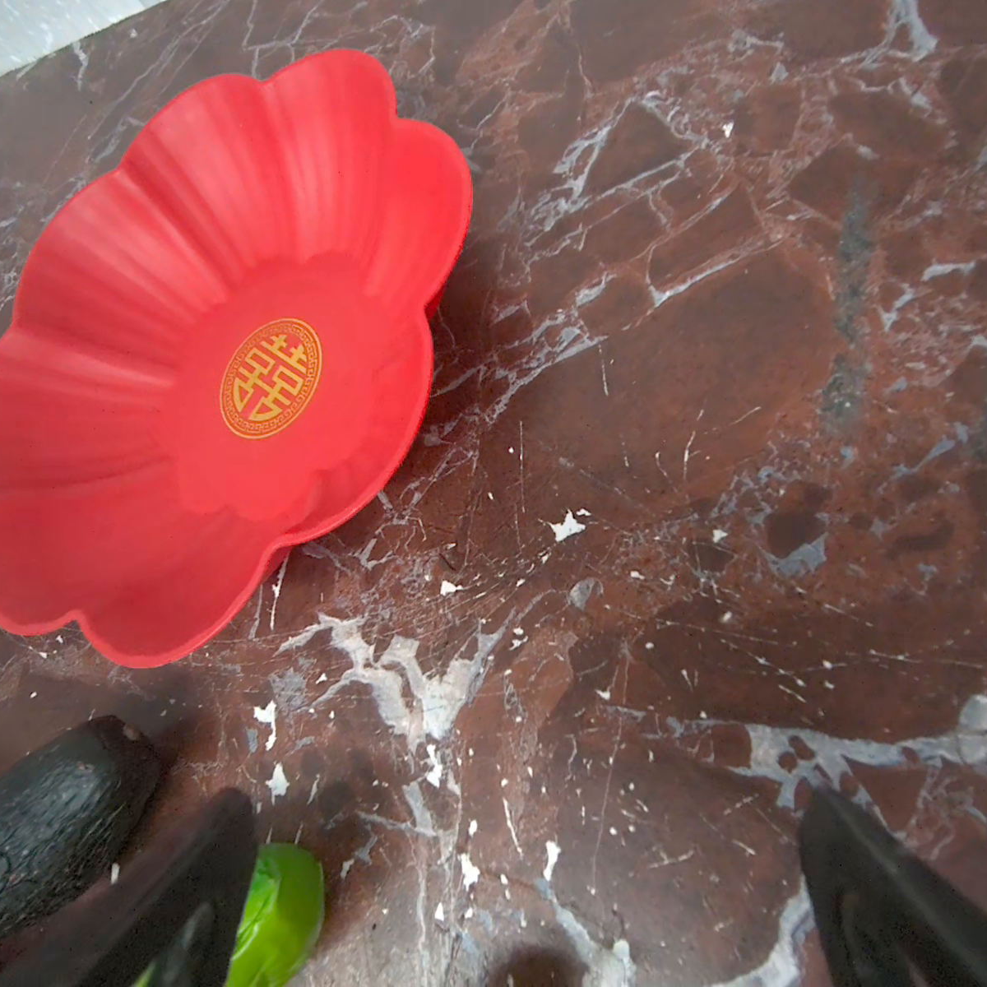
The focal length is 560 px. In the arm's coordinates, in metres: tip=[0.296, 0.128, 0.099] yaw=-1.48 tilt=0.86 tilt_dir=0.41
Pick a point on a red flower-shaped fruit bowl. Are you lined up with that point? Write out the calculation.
Red flower-shaped fruit bowl: pixel (199, 402)
Spot straight below the gripper: (617, 763)
Gap right in the image ≈ -0.199 m
Gap up in the image ≈ 0.153 m
Image right, in the arm's axes = (cos(yaw), sin(yaw)) = (cos(-1.48), sin(-1.48)) = (0.091, -0.996)
Image up, in the arm's axes = (-sin(yaw), cos(yaw)) = (0.996, 0.091)
Move = gap right × image right + gap up × image up = -0.199 × (0.091, -0.996) + 0.153 × (0.996, 0.091) = (0.134, 0.212) m
New position = tip + move = (0.296, 0.128) + (0.134, 0.212) = (0.430, 0.340) m
Length of the move = √(0.134² + 0.212²) = 0.251 m
Lined up (within 0.02 m)? 0.251 ≥ 0.02, so no
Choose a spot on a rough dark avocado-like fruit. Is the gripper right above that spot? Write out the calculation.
Rough dark avocado-like fruit: pixel (40, 831)
Spot straight below the gripper: (617, 763)
Gap right in the image ≈ -0.192 m
Gap up in the image ≈ -0.021 m
Image right, in the arm's axes = (cos(yaw), sin(yaw)) = (cos(-1.48), sin(-1.48)) = (0.091, -0.996)
Image up, in the arm's axes = (-sin(yaw), cos(yaw)) = (0.996, 0.091)
Move = gap right × image right + gap up × image up = -0.192 × (0.091, -0.996) + (-0.021) × (0.996, 0.091) = (-0.038, 0.189) m
New position = tip + move = (0.296, 0.128) + (-0.038, 0.189) = (0.258, 0.317) m
Length of the move = √((-0.038)² + 0.189²) = 0.193 m
Lined up (within 0.02 m)? 0.193 ≥ 0.02, so no
